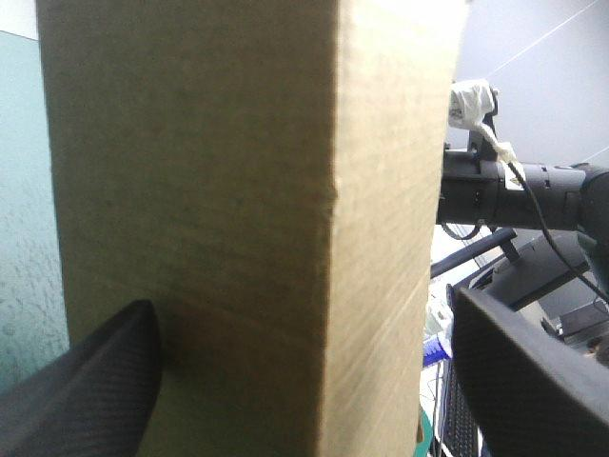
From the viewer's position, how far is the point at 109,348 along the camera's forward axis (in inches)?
3.63

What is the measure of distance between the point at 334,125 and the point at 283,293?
0.038 m

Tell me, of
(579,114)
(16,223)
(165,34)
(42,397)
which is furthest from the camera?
(579,114)

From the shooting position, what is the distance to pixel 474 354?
0.106 meters

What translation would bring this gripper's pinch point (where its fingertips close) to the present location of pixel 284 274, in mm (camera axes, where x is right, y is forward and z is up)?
(-5, -21, 17)

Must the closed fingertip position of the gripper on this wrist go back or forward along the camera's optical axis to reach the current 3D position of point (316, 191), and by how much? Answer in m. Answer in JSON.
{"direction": "back", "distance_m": 0.029}

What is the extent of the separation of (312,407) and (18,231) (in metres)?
0.409

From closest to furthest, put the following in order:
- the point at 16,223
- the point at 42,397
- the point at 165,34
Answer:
the point at 42,397 → the point at 165,34 → the point at 16,223

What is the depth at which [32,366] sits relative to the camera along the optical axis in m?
0.368

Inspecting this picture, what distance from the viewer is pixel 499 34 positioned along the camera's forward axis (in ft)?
6.301

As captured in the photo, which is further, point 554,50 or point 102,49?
point 554,50

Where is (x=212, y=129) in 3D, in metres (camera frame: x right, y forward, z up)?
(-0.019, 0.103, 0.016)

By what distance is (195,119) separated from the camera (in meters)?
0.105

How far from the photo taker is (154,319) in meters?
0.114

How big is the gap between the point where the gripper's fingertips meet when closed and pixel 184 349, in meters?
0.033

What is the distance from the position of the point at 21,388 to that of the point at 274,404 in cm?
5.3

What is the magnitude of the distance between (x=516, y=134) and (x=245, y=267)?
80.52 inches

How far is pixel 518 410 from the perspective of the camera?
8.9 cm

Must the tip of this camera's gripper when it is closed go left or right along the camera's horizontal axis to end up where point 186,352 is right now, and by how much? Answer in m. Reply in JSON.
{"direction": "left", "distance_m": 0.031}

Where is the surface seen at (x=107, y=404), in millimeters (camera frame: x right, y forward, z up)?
(-37, 91, -38)

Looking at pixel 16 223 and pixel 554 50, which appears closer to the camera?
pixel 16 223

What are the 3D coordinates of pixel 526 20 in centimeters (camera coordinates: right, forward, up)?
(88.8, 187.4, 73.0)

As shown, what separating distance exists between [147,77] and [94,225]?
0.157 ft

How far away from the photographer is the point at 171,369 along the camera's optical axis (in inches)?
5.01

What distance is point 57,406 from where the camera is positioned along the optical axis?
0.242 ft

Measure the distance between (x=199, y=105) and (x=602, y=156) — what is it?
6.739 feet

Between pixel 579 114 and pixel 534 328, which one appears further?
pixel 579 114
